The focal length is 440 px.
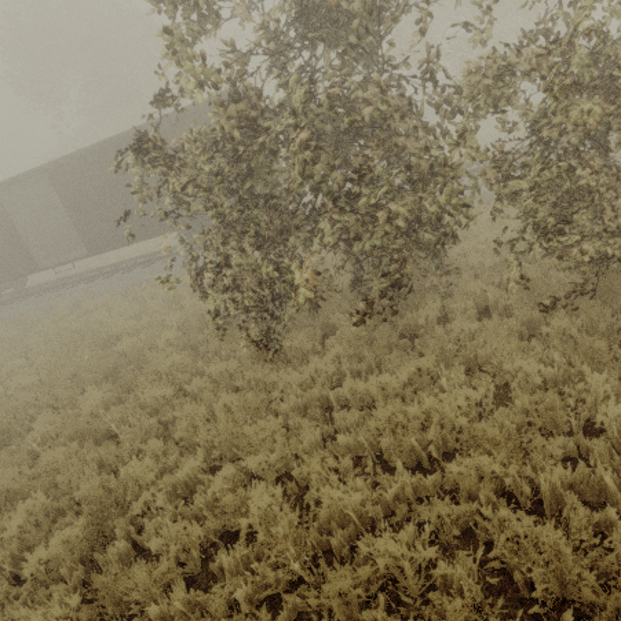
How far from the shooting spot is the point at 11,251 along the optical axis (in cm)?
1873

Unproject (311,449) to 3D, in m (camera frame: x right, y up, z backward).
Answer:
(0.02, -1.71, -5.40)

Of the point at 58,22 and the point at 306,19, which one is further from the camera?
the point at 58,22

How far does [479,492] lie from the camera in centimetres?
408

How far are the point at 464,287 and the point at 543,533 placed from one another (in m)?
5.16

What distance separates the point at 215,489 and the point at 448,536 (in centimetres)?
266

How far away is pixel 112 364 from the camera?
951 centimetres

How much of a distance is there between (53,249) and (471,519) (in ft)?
78.7

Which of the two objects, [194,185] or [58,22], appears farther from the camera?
[58,22]

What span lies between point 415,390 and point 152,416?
4397 mm

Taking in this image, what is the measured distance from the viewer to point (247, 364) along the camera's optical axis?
296 inches

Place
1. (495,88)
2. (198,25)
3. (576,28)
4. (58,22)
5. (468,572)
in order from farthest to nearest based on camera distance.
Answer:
(58,22)
(198,25)
(495,88)
(576,28)
(468,572)

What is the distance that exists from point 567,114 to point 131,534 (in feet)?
21.4

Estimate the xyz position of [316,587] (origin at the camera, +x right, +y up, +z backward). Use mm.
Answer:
(50, -2507, -3970)

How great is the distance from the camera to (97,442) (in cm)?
741

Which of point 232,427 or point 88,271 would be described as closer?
point 232,427

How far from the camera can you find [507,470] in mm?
3823

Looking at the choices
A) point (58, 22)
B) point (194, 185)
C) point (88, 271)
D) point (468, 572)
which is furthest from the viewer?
point (58, 22)

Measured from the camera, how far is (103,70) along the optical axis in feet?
97.8

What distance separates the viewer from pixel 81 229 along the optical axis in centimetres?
1746

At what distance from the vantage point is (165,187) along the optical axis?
7.25m

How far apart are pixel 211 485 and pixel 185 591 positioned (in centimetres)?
115
